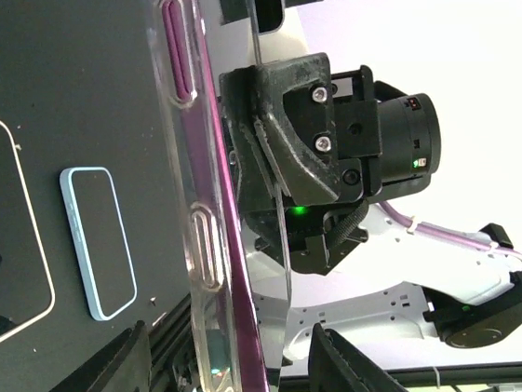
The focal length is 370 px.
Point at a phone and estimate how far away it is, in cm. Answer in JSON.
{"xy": [88, 190], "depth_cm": 36.3}
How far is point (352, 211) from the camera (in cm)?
27.4
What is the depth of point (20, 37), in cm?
31.7
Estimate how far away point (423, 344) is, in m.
0.819
